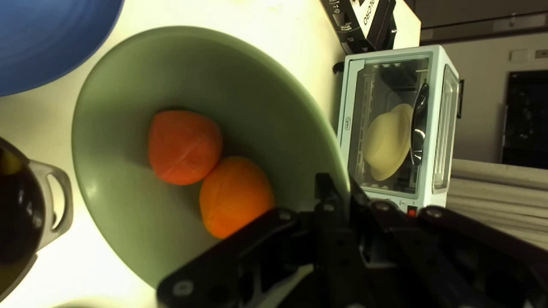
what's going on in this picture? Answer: a black gripper is over a green bowl holding two orange-red round things, with a small pale blue oven-like box, a blue dish and a dark handled pot nearby.
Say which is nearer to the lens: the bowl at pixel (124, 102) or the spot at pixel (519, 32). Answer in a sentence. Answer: The bowl at pixel (124, 102) is the nearer one.
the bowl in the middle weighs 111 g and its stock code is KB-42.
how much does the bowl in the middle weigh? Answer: it weighs 111 g.
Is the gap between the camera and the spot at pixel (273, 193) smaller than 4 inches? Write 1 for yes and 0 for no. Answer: 0
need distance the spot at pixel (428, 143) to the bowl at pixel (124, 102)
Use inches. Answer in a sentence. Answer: They're about 19.1 inches apart.
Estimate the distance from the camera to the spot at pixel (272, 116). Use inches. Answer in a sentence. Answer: The depth is 7.0 inches.
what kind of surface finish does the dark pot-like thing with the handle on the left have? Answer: smooth and shiny
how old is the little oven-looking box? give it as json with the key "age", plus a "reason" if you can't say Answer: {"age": null, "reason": "can't tell its age from a photo"}
